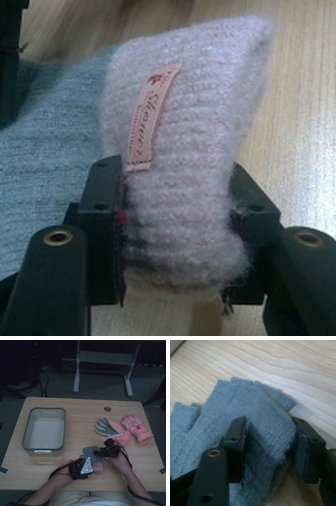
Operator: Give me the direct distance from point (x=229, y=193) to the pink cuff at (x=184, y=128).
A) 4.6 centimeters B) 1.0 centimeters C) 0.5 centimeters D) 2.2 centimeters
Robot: D) 2.2 centimeters
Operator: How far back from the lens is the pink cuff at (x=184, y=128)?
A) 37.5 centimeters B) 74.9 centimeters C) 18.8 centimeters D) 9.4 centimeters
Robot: D) 9.4 centimeters
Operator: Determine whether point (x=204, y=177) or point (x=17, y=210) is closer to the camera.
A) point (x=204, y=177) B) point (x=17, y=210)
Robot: A) point (x=204, y=177)
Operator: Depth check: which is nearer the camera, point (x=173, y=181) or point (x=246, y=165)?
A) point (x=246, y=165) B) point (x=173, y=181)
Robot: B) point (x=173, y=181)
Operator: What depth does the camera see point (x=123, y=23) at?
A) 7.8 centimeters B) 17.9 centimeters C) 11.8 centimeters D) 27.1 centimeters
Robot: B) 17.9 centimeters
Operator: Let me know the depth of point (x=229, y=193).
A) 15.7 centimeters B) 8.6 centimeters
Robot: B) 8.6 centimeters
